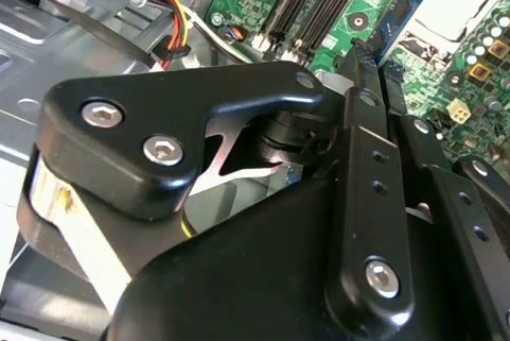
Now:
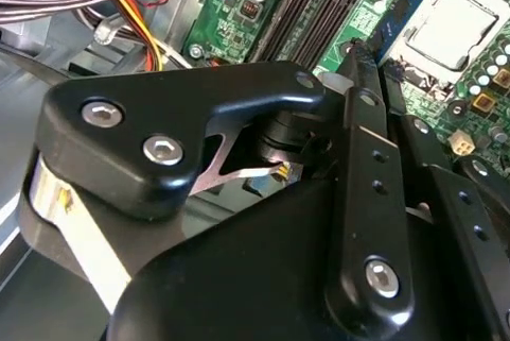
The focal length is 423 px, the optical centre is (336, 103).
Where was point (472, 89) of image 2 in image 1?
[469, 59]
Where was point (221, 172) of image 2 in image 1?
on the gripper
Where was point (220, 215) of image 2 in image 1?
hidden
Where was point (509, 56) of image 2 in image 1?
[503, 29]
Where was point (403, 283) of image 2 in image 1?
on the gripper
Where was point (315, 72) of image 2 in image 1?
[325, 41]
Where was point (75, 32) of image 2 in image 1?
out of view
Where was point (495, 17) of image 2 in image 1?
out of view
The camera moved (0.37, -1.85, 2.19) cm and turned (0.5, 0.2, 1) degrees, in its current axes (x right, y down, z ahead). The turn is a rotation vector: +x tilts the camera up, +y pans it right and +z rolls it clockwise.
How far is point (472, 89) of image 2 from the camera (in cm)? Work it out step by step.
Same point in image 1: (469, 59)
Lens distortion: small
With the camera's turn undone = (469, 59) rotated by (-0.5, -0.2, -1) degrees = (467, 60)
Disparity in y = 60 - 89 = -29 px
Pixels from centre = 60 - 103 = -43 px
Depth = (focal length · move down - pixels from centre · move ahead) / disparity = (423 · (-1.85) - (-43) · 2.19) / (-29) = (-782.55 - (-94.17)) / (-29) = -688.38 / (-29) = 23.7 cm
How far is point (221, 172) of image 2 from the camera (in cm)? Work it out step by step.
Same point in image 1: it moves with the camera, so can't triangulate
Depth by eye ≈ 10.0 cm
